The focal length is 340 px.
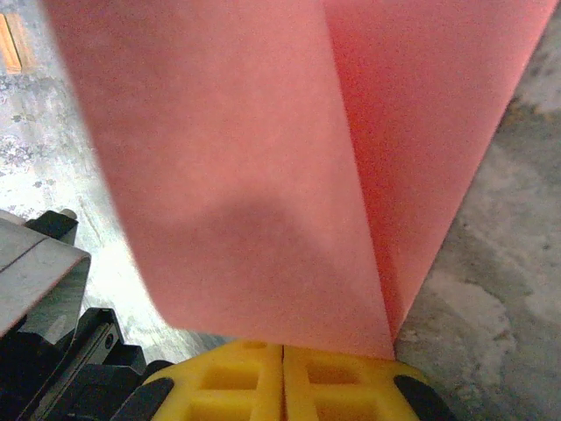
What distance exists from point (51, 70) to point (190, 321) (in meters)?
0.292

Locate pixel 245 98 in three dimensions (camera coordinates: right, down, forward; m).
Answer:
(-0.006, -0.018, 0.053)

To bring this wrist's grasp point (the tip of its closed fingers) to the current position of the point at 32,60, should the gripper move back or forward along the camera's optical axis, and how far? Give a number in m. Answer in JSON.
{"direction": "forward", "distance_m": 0.239}

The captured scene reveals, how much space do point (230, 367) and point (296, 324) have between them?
0.017 metres

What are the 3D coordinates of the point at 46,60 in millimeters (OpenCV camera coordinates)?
(-189, -122, 273)

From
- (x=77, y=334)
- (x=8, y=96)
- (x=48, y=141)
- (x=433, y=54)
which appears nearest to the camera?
(x=433, y=54)

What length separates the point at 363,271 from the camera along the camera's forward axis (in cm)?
6.1

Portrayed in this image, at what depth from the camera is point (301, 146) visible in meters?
0.054

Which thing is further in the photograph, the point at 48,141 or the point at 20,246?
the point at 48,141

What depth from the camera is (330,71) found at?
0.050 metres

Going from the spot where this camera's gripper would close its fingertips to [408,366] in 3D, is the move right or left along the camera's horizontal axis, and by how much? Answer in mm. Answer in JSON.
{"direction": "right", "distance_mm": 24}

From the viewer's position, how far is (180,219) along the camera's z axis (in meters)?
0.065

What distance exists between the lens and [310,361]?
7.0 centimetres

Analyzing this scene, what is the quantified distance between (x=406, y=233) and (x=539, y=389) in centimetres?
2.8

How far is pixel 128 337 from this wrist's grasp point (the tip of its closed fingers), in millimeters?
316

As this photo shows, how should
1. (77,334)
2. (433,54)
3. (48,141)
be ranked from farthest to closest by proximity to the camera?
(48,141) → (77,334) → (433,54)

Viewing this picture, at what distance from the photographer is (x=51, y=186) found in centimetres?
55.6

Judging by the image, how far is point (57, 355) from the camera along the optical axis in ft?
0.392

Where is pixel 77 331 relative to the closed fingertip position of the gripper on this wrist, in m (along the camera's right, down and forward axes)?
(-0.079, 0.011, 0.037)

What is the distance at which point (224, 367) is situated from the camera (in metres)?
0.071

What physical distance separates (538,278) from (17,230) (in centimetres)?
9.8

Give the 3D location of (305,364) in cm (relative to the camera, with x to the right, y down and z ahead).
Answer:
(0.5, 3.1, 6.9)

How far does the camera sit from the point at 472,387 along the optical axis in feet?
0.187

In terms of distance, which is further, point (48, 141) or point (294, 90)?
point (48, 141)

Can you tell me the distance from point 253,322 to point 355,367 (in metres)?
0.023

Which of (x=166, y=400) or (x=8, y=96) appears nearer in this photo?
(x=166, y=400)
